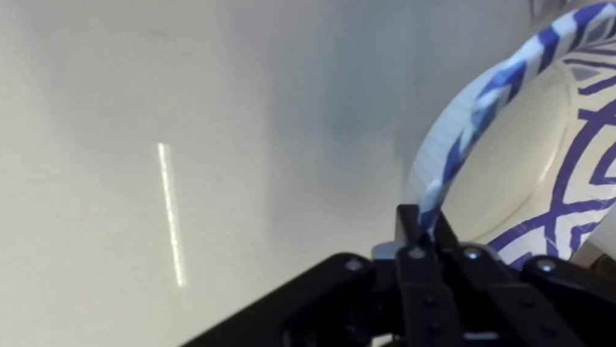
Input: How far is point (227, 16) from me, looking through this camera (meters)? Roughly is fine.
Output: Point (227, 16) is at a depth of 0.15 meters.
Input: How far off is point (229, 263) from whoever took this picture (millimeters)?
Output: Along the camera's viewing axis, point (229, 263) is 196 millimeters out.
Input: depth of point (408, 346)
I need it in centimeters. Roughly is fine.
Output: From the viewpoint of this photo, point (408, 346) is 8 centimeters away.
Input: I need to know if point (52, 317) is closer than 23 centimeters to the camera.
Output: yep
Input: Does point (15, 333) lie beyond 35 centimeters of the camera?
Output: nope
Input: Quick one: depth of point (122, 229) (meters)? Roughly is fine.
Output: The camera is separated from point (122, 229) by 0.17 meters.
